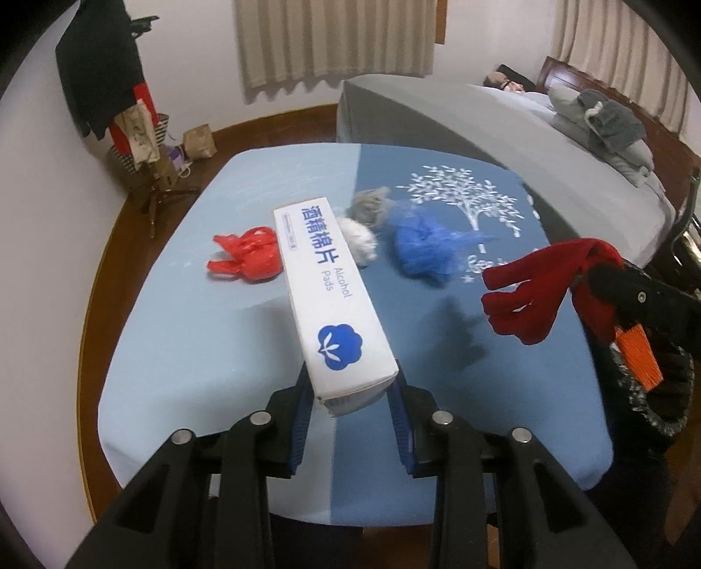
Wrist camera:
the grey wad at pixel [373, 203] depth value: 11.8 in
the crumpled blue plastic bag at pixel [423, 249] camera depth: 10.1 in
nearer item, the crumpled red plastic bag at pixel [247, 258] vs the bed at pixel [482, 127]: the crumpled red plastic bag
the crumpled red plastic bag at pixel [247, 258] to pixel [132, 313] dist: 7.3 in
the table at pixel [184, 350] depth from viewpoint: 9.3 in
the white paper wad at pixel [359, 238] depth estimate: 10.4 in
